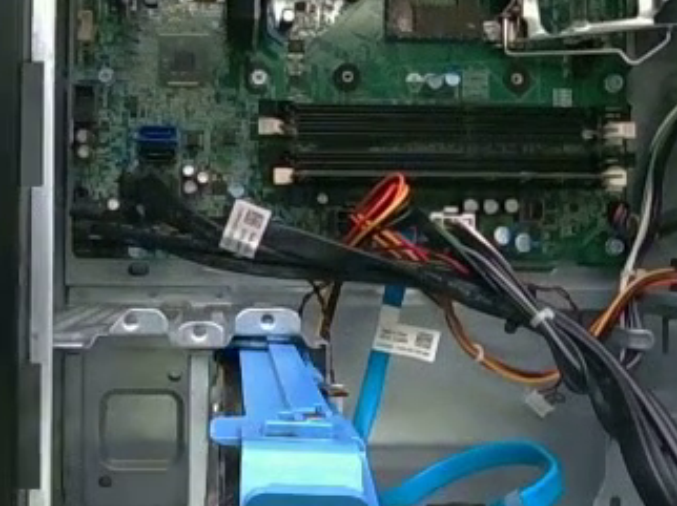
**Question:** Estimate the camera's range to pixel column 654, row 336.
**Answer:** 0.357 metres.

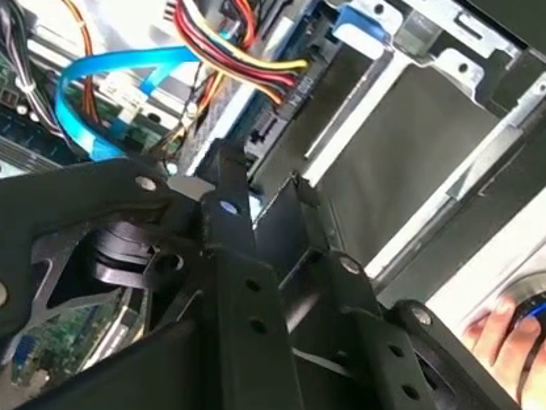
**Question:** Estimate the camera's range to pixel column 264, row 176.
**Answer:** 0.205 metres.

